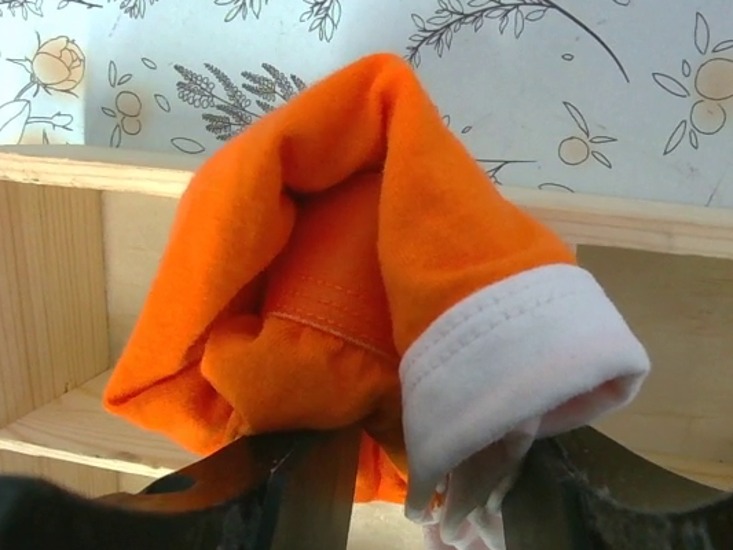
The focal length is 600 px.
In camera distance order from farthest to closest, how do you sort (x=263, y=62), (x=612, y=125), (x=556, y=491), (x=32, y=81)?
1. (x=32, y=81)
2. (x=263, y=62)
3. (x=612, y=125)
4. (x=556, y=491)

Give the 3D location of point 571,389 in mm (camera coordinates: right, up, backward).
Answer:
(29, -16, -82)

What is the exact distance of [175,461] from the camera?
163 millimetres

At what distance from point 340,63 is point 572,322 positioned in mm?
122

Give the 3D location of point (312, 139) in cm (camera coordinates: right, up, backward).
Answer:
(-0.8, 2.2, -9.9)

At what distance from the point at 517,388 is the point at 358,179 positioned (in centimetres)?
4.5

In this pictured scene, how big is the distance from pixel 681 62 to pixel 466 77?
2.30 inches

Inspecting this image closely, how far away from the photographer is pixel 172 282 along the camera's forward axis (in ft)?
0.34

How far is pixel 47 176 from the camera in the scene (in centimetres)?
14.7

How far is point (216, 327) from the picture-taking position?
0.10 meters

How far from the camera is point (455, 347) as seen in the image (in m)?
0.09

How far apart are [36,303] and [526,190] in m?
0.15

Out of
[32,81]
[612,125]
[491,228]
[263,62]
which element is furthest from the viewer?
[32,81]

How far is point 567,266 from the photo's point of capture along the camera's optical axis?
0.09 meters

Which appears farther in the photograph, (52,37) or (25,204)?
(52,37)

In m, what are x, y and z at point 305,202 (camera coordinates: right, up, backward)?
(-0.010, 0.012, -0.105)

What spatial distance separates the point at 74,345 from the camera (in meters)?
0.20

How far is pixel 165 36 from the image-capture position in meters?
0.19

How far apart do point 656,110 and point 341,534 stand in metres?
0.14

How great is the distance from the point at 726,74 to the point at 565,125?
44 millimetres

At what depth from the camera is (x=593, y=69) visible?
0.16m

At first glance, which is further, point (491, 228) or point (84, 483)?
point (84, 483)

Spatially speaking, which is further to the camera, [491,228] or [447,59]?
[447,59]
